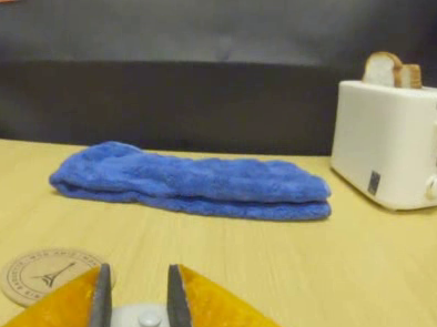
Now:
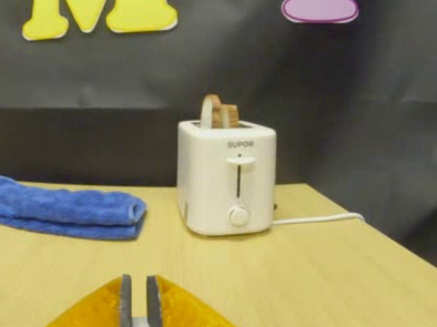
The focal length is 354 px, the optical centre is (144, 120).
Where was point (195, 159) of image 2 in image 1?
[398, 121]
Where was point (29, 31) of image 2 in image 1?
out of view
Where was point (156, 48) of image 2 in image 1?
[305, 0]
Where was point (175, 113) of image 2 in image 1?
[332, 72]
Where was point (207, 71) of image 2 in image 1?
[363, 29]
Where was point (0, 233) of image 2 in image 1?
[155, 218]
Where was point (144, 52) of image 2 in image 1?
[291, 4]
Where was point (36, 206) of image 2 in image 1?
[205, 182]
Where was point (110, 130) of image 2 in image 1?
[254, 90]
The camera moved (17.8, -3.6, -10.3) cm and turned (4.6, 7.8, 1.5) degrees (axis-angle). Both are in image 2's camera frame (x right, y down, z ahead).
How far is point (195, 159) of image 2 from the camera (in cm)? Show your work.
In image 1: (398, 121)
Lens distortion: too large to triangulate
Depth by eye ≈ 47.6 cm
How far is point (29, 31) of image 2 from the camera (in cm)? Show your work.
In image 1: out of view, so can't triangulate
Depth by eye ≈ 76.1 cm
